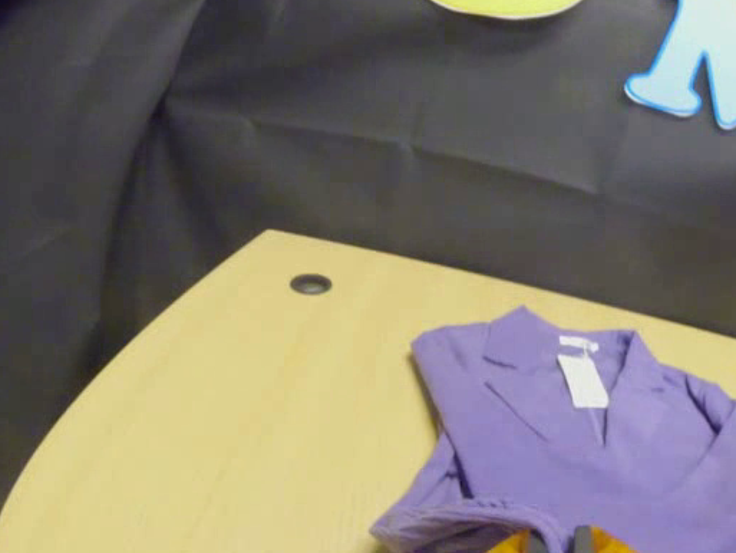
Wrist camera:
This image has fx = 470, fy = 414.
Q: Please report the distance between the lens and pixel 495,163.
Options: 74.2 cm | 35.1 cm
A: 74.2 cm
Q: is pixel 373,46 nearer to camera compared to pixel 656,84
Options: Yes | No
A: No
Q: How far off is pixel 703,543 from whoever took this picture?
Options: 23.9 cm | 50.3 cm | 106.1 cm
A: 23.9 cm
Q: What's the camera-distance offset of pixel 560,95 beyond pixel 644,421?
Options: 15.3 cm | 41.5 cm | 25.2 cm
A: 25.2 cm
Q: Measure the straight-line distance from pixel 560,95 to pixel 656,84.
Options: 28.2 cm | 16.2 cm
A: 16.2 cm
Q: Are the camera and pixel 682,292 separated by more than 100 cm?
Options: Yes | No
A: No
